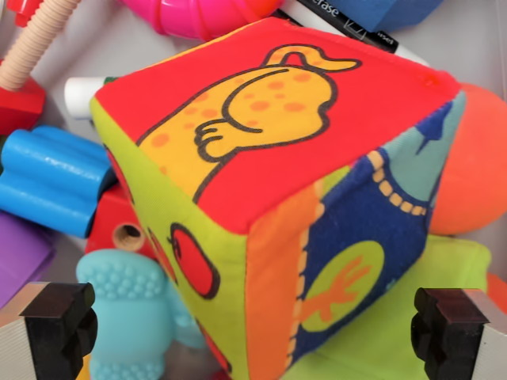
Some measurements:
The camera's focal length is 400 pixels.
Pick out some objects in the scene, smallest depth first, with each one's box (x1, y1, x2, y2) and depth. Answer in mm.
colorful fabric cube: [91, 19, 465, 380]; 85 mm
lime green fabric block: [283, 236, 490, 380]; 135 mm
orange ball: [430, 84, 507, 235]; 142 mm
pink plastic toy: [120, 0, 283, 40]; 153 mm
beige ribbed tube: [0, 0, 80, 91]; 157 mm
dry erase marker: [280, 0, 429, 66]; 163 mm
blue block: [0, 126, 116, 238]; 167 mm
red wooden block: [0, 78, 45, 135]; 169 mm
light blue rubber toy: [77, 249, 205, 380]; 173 mm
red wooden block: [85, 184, 156, 259]; 173 mm
purple block: [0, 211, 55, 308]; 174 mm
dry erase marker: [64, 77, 116, 120]; 175 mm

